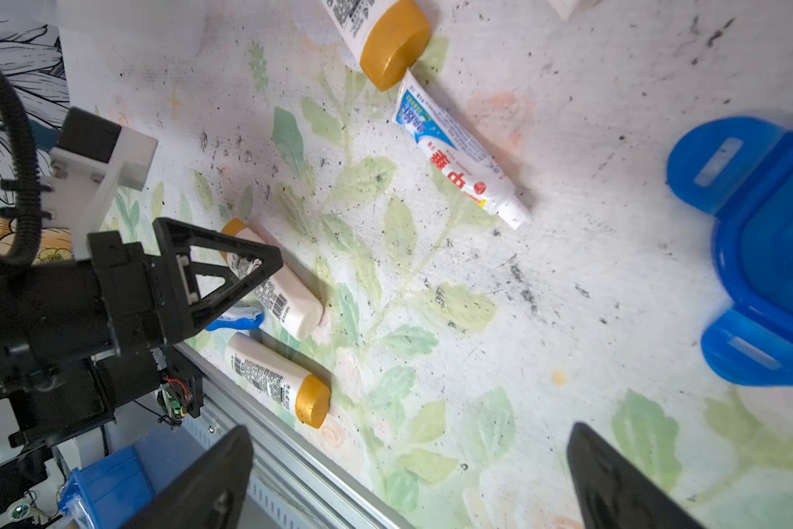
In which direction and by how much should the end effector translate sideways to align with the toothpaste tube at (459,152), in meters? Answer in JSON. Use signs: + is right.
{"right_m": 0.027}

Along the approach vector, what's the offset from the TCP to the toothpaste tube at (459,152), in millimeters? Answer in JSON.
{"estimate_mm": 118}

